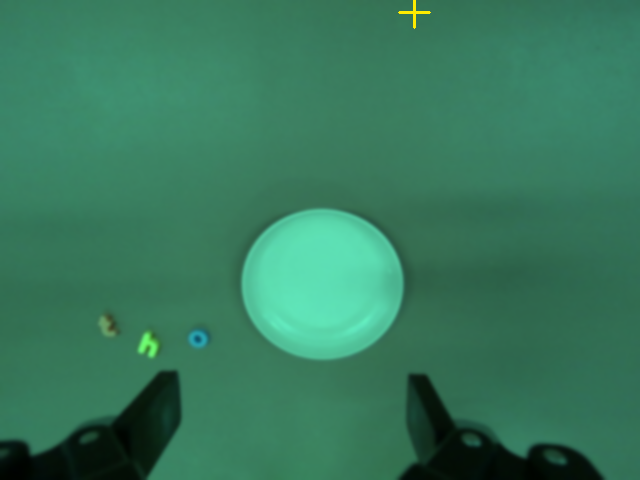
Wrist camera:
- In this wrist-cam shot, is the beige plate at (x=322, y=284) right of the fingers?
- Yes.
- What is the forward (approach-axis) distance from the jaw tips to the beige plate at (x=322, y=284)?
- About 33.0 centimeters.
